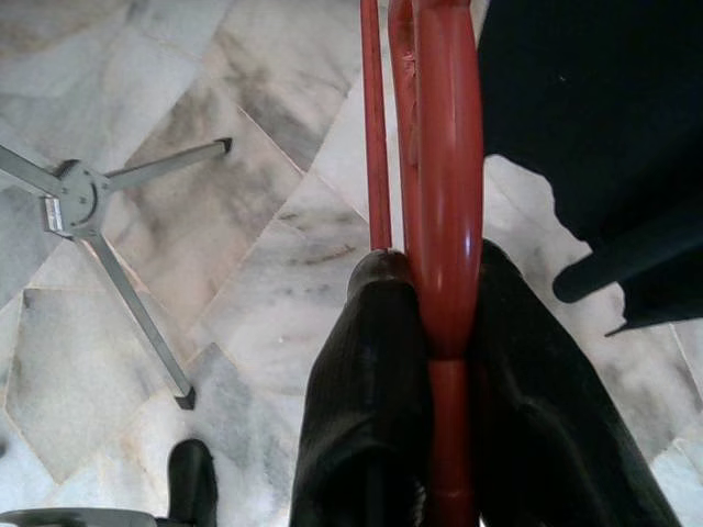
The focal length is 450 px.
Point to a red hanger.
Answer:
(444, 166)

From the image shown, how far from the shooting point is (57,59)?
0.94 metres

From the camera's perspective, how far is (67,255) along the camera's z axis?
2.695 ft

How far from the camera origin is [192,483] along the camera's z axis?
2.166 ft

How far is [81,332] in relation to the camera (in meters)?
0.78

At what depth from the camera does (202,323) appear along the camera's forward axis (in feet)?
2.46

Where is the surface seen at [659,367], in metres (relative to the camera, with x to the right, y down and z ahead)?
(0.458, 0.160, 0.658)

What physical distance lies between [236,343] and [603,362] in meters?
0.57

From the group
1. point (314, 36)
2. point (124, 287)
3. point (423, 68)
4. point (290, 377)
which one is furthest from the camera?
point (314, 36)

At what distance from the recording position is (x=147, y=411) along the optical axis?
2.366 ft

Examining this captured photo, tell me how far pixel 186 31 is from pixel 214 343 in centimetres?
64.9

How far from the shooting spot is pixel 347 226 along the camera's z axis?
75.8 centimetres

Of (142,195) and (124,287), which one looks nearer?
(124,287)

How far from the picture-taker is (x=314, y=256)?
75.3cm

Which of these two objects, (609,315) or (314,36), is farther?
(314,36)

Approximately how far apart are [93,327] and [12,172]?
435 mm

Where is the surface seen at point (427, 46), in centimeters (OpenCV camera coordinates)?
(1.1, -3.0, 6.3)

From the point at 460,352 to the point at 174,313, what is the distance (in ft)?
2.52
